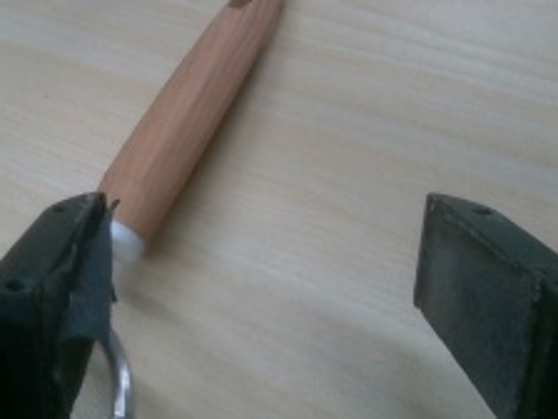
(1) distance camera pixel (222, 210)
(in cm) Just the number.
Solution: 16.3
